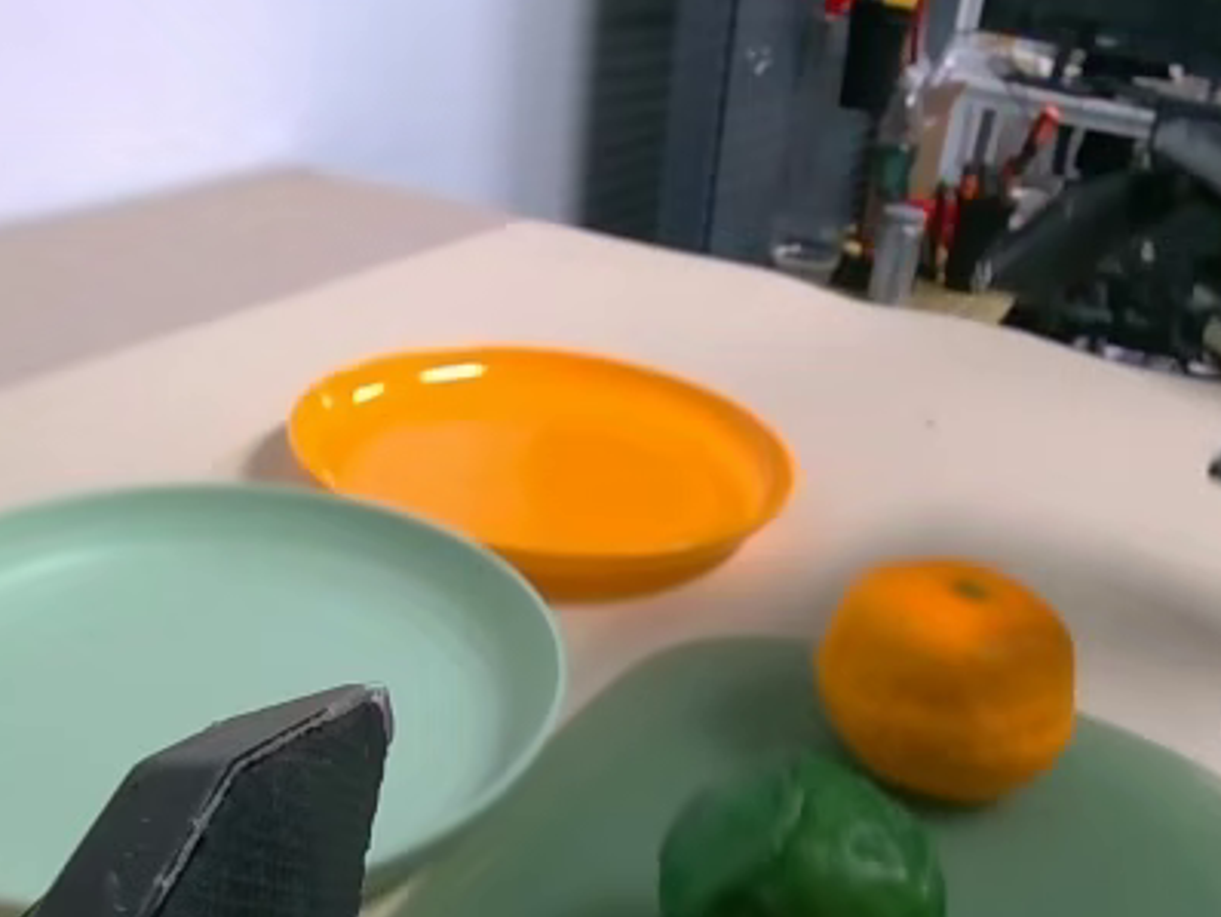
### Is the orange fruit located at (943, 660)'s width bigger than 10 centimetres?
nope

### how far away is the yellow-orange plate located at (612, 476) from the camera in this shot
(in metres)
0.495

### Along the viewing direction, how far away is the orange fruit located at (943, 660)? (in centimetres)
30.9

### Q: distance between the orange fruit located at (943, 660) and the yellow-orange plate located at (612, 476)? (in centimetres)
22.2

